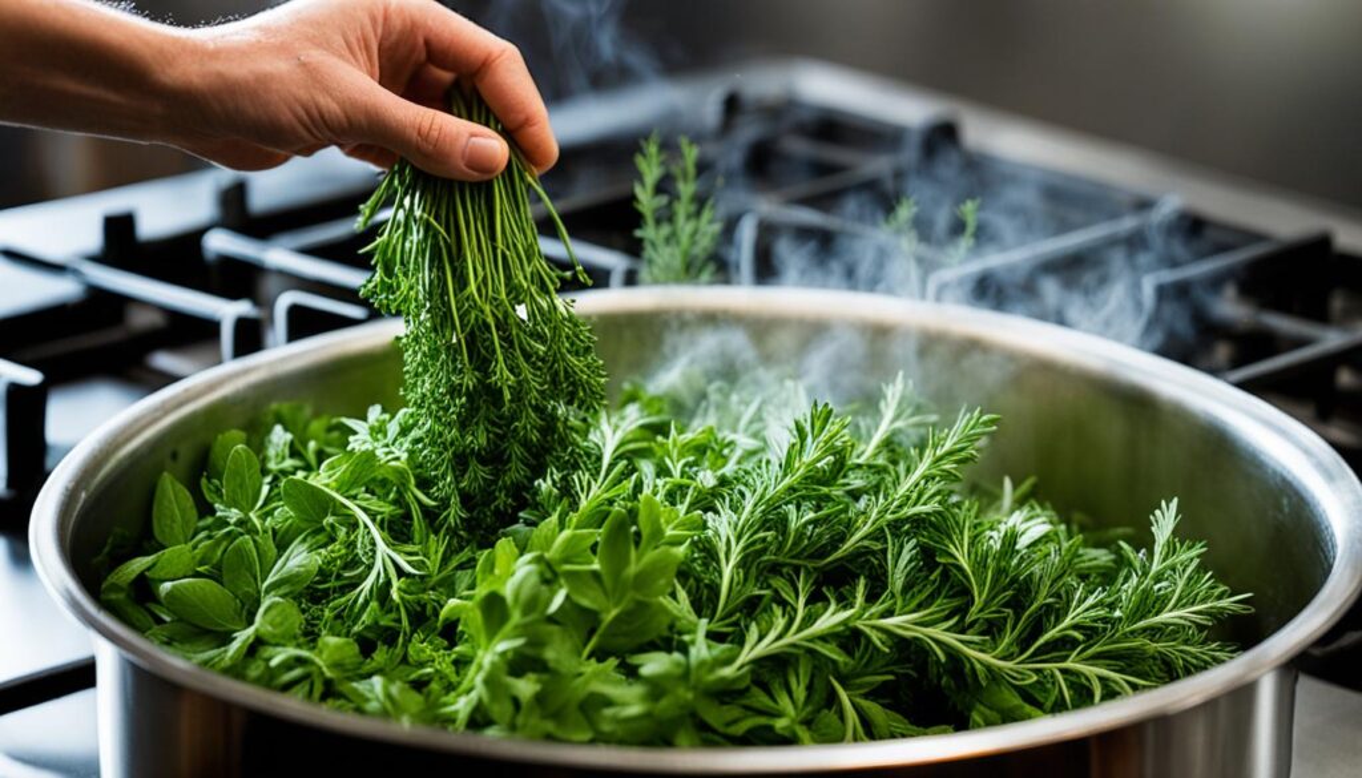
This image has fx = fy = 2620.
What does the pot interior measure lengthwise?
0.412 m
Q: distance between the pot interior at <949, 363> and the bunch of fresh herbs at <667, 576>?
0.254 m
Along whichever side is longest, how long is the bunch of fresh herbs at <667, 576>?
0.326 m
